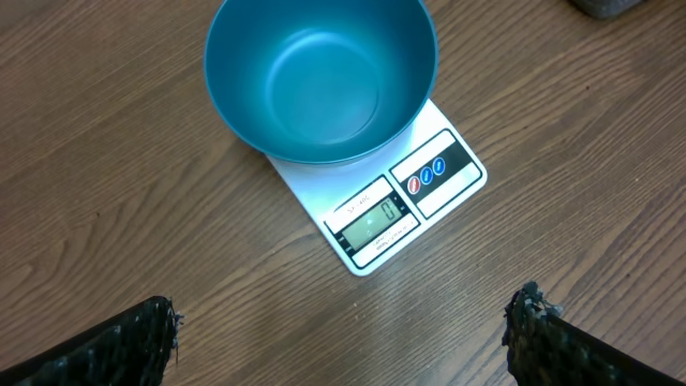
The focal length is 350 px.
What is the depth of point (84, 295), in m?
0.318
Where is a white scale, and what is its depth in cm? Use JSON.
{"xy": [375, 199], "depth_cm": 30.7}
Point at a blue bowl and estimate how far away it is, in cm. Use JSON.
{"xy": [323, 64], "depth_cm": 31.3}
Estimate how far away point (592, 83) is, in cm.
34.5
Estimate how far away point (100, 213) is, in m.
0.334
